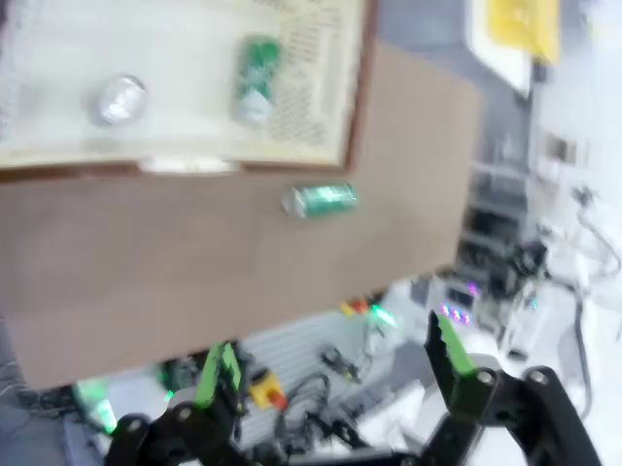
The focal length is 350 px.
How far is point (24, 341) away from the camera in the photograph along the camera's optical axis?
371mm

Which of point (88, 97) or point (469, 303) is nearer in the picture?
point (88, 97)

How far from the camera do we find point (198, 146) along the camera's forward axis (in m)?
0.48

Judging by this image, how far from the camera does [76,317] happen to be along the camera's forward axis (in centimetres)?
42.3

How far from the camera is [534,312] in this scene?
8.137ft

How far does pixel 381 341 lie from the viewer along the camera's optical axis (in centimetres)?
111.3

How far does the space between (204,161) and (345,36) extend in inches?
9.62

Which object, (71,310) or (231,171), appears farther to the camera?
(71,310)

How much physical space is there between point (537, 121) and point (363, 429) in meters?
3.84

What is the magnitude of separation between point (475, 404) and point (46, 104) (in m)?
0.49

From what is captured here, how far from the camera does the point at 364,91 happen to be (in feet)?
1.26

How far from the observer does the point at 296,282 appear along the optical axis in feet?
2.25

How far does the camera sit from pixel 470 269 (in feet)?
8.53

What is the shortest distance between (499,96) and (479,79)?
1.641ft

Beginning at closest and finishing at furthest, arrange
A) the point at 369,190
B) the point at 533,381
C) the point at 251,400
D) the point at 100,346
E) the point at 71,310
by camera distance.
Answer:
the point at 533,381, the point at 71,310, the point at 100,346, the point at 369,190, the point at 251,400

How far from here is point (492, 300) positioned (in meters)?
2.63

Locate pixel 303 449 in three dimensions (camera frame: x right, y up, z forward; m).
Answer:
(-0.027, -0.679, 0.989)

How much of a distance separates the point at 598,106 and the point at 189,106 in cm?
412.2

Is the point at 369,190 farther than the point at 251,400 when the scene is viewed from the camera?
No

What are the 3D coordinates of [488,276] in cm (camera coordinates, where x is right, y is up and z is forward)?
(135.3, -29.0, 246.2)

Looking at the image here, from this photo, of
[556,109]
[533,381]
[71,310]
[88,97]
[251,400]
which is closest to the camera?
[533,381]

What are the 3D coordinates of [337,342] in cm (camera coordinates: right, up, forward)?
(7.9, -31.8, 104.6)

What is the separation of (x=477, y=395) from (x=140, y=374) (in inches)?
27.33
